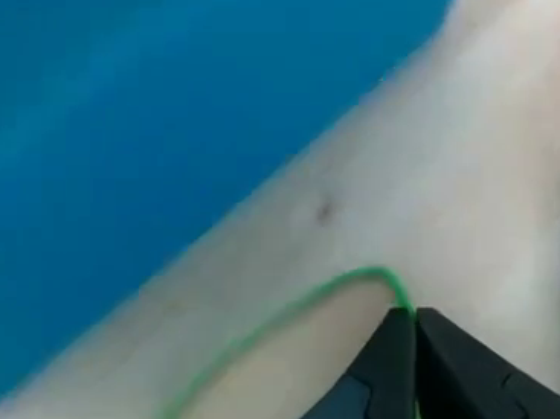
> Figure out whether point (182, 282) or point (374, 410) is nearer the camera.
That's point (374, 410).
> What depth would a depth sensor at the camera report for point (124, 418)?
0.116m, roughly.
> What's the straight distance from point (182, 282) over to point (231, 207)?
Close to 0.021m.
